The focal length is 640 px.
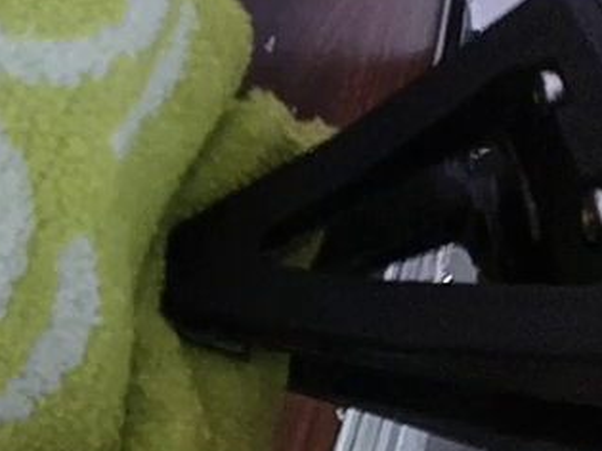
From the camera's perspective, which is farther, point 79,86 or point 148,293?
point 148,293

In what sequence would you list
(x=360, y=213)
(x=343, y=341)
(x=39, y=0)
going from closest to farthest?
(x=39, y=0)
(x=343, y=341)
(x=360, y=213)

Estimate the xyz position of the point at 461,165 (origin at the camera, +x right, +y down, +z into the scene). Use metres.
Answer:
(0.032, -0.012, 0.127)

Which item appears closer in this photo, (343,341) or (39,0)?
(39,0)

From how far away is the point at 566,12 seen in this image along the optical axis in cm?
9.2

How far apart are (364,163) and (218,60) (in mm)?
26

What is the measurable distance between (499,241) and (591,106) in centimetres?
3.9

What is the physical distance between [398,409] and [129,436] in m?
0.044

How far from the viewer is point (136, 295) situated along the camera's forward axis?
9.0 centimetres

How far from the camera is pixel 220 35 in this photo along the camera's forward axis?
8.9cm

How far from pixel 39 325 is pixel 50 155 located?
0.018 meters

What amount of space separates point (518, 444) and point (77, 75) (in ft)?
0.287

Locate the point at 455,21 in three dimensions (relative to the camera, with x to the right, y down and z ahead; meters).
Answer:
(0.108, -0.137, 0.417)

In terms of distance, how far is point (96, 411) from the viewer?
0.071m

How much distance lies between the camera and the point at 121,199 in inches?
2.93

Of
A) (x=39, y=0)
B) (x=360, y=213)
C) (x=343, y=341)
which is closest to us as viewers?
(x=39, y=0)

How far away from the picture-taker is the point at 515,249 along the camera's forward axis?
0.116 meters

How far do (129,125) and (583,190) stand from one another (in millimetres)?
60

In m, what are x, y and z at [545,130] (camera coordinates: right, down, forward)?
(0.037, -0.014, 0.092)

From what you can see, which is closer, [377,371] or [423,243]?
[377,371]

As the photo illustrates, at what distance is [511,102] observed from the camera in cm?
9.7

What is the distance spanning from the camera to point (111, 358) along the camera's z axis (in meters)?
0.073

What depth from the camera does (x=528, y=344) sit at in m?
0.074
